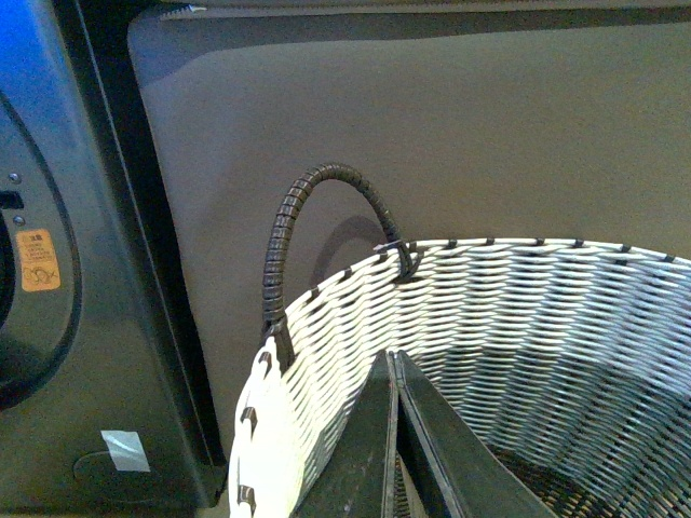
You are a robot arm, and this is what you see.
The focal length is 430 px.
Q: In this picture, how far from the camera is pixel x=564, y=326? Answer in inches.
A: 16
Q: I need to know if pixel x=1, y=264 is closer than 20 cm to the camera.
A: No.
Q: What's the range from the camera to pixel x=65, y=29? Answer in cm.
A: 28
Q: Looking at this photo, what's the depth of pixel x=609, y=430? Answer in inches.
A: 16
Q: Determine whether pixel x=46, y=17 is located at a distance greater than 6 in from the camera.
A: Yes.
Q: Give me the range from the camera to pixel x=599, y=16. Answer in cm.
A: 28
